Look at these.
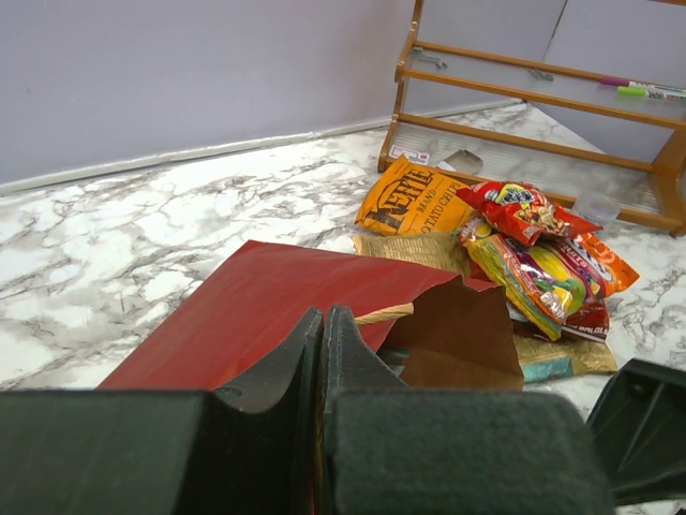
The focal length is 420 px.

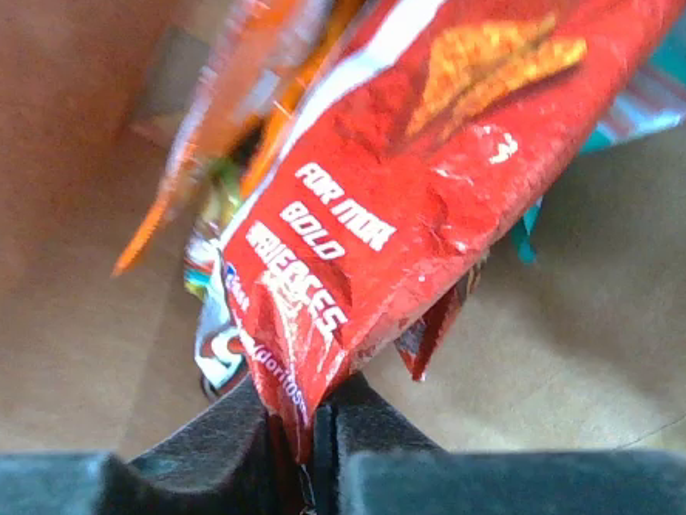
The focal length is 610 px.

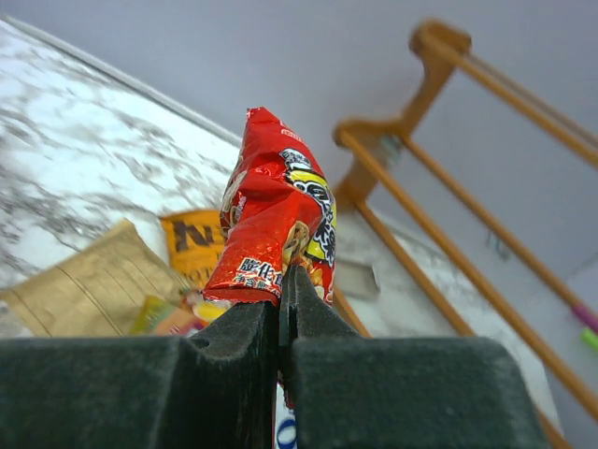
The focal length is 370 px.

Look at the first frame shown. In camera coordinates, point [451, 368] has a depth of 37.6 centimetres.
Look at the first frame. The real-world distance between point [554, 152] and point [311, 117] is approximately 45.6 centimetres.
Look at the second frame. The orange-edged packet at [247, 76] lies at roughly 20.6 centimetres from the camera.
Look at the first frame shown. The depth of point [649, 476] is 18.0 centimetres.
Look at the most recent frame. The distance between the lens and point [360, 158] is 44.4 centimetres.
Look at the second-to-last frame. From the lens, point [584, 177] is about 23.1 centimetres away.
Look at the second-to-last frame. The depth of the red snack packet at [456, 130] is 11.6 centimetres.
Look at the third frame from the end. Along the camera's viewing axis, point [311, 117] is 77.8 centimetres out.
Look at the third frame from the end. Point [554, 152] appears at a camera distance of 77.5 centimetres.
